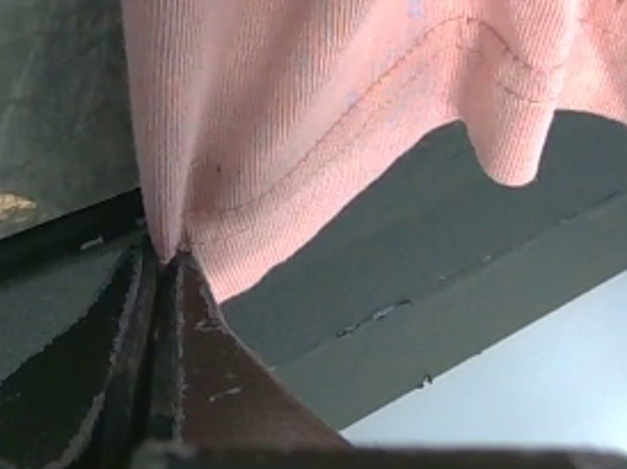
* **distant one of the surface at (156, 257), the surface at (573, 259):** The surface at (573, 259).
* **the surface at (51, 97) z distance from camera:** 12.5 centimeters.
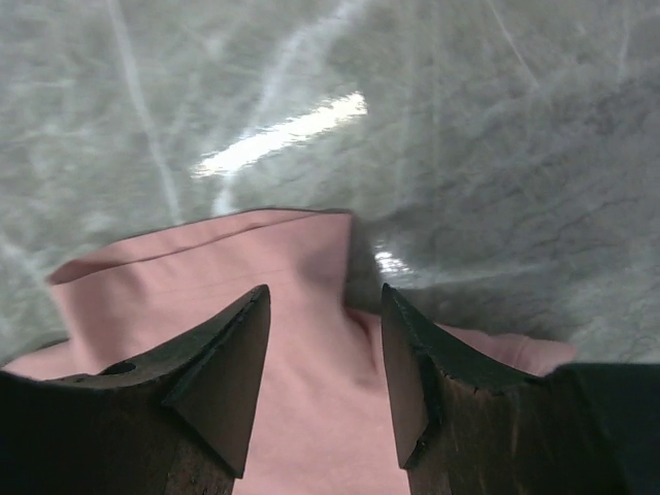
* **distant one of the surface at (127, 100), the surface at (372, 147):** The surface at (127, 100).
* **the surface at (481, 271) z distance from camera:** 15.7 centimeters.
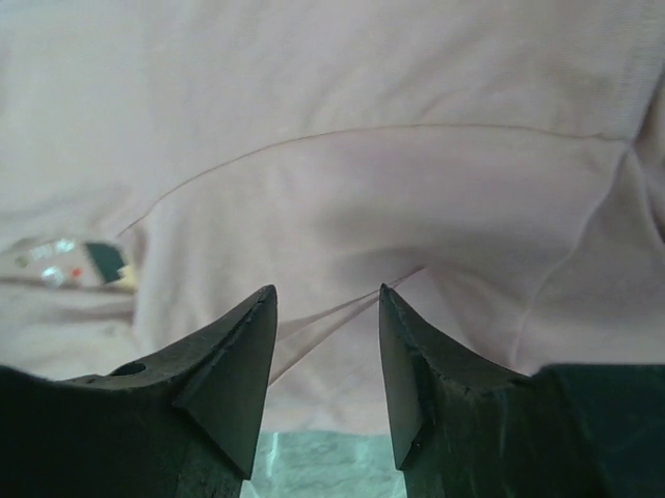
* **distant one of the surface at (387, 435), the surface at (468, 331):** The surface at (387, 435).
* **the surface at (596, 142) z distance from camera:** 14.8 centimeters.
